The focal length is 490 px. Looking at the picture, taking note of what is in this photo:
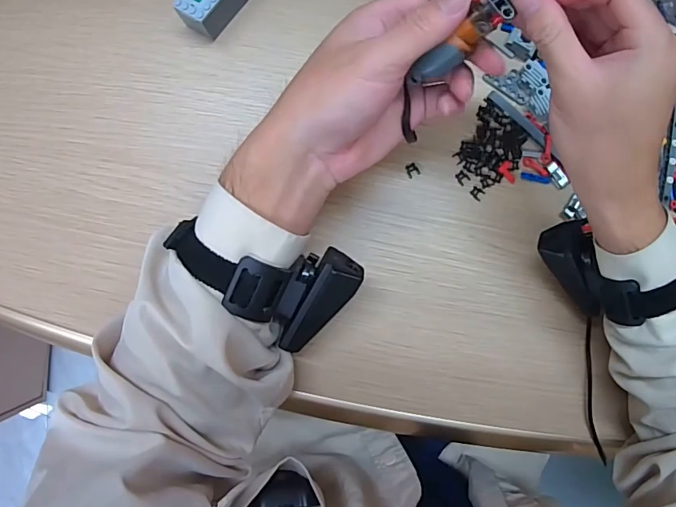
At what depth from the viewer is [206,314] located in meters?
0.265

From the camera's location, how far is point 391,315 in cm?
35.4

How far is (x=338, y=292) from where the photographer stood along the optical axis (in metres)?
0.303

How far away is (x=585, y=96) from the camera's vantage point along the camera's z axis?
19.8 centimetres

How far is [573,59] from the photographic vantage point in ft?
0.648

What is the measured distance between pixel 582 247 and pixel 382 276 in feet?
0.464

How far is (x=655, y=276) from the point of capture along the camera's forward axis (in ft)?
0.750

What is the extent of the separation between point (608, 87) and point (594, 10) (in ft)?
0.198

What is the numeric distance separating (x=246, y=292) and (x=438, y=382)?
16.9 centimetres

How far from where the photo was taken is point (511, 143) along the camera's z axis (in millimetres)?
350

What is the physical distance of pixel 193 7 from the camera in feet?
1.061

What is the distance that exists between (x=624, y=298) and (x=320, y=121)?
20.0 cm

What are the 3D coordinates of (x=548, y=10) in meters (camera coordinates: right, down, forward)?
(0.097, -0.116, 0.196)

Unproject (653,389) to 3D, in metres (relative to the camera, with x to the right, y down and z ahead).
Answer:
(0.207, 0.089, 0.266)

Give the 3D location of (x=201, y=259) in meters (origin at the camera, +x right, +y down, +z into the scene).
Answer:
(-0.077, 0.003, 0.270)

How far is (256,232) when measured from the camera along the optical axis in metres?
0.262
